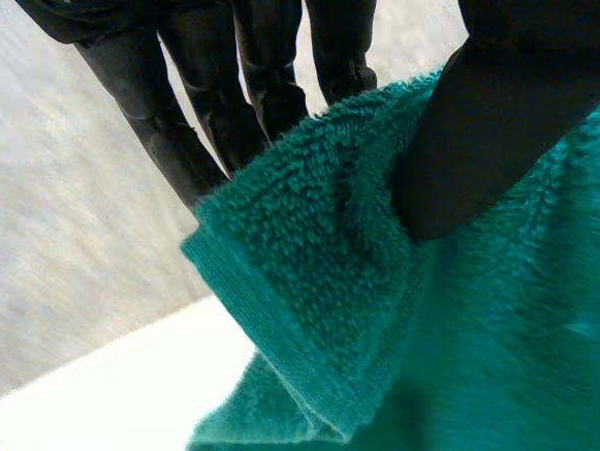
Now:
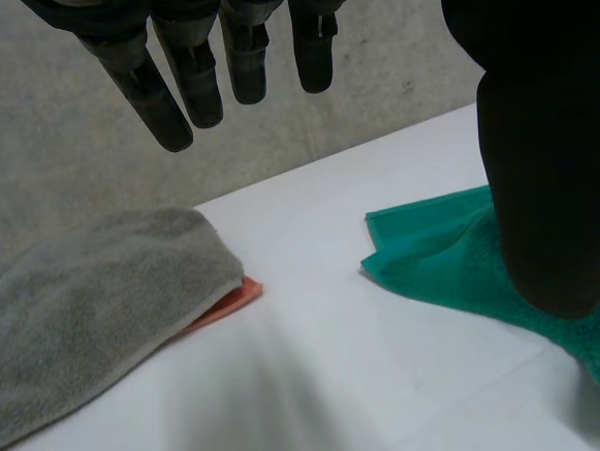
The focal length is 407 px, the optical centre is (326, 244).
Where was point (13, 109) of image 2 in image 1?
out of view
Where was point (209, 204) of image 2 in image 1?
[54, 377]
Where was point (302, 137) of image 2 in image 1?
[180, 277]
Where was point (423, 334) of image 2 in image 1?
out of view
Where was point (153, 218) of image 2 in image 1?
out of view
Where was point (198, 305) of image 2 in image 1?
out of view
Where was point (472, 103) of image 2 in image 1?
hidden
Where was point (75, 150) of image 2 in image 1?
out of view
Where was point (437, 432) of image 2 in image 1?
out of view
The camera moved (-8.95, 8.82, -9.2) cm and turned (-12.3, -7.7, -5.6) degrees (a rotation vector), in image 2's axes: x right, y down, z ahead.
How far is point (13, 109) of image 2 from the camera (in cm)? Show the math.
In image 1: out of view, so can't triangulate
Depth ≈ 53.4 cm
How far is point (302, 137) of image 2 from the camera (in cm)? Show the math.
In image 1: (180, 277)
Lens distortion: small
Without the rotation = (180, 277) rotated by (12.3, 7.7, 5.6) degrees = (240, 178)
Shift in x = 240 − 302 = -62 px
Pixels from centre = 240 − 326 = -86 px
Depth = (focal length × move right − pixels from centre × move ahead) ÷ shift = (407 × (-8.95) − (-86) × (-9.2)) ÷ (-62) = (-3642.65 − 791.2) ÷ (-62) = -4433.85 ÷ (-62) = 71.5 cm
